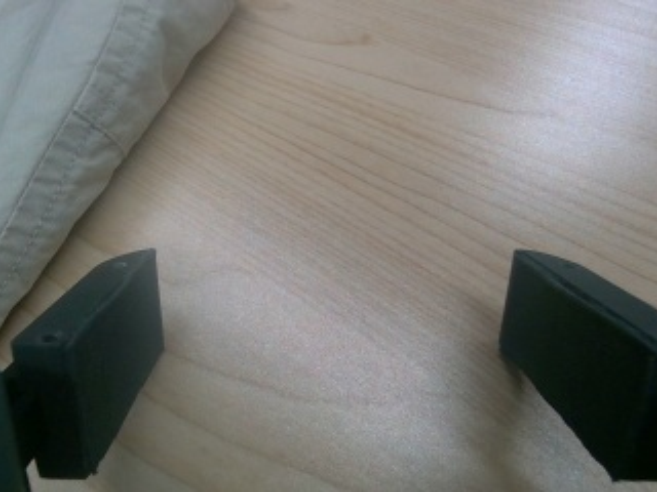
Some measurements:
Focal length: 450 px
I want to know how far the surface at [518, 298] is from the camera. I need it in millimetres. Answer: 87
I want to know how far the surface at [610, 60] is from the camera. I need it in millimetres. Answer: 158
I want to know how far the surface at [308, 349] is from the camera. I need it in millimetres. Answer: 101
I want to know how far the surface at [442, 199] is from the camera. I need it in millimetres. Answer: 124
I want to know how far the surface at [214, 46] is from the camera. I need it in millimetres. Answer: 150
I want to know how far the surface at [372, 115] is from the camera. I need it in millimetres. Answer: 138
